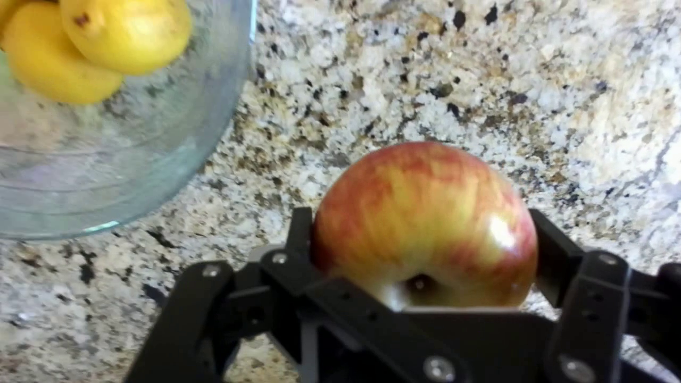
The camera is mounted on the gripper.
Q1. Say whether pixel <501, 182> is located less than 10 inches from the camera that shot this.
A1. Yes

Q2. Identify whichever of pixel <342, 272> and pixel <664, 152> lies farther from the camera.
A2. pixel <664, 152>

Q3. Estimate the distance from the camera to pixel <492, 250>. (Unit: inches)
A3. 4.6

Q4. At what distance from the camera does pixel <219, 178> appear? (Unit: inches)
A4. 12.7

Q5. What distance is pixel <412, 303> from the camera at? (Unit: inches)
A5. 5.2

Q6. Please report the distance between the lens and pixel <380, 327>. (Unit: inches)
A6. 3.2

Q7. Based on this photo, what's the distance between pixel <342, 272> and pixel <219, 178>? (Unit: inches)
A7. 8.9

